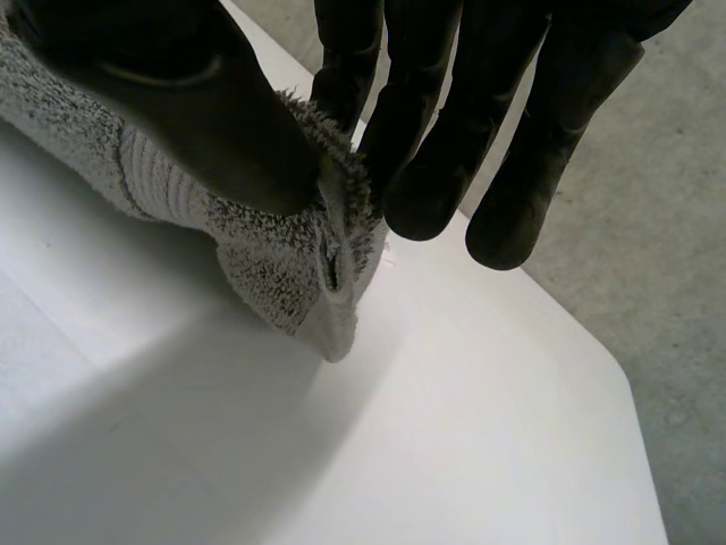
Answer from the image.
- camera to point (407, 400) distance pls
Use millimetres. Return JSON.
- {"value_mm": 284}
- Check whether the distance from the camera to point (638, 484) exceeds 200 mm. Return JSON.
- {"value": true}
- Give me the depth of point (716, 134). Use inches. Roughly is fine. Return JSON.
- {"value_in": 20}
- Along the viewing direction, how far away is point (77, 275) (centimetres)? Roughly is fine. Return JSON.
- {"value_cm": 20}
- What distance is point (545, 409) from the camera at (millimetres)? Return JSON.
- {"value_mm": 386}
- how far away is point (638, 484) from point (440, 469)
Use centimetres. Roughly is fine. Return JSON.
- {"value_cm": 27}
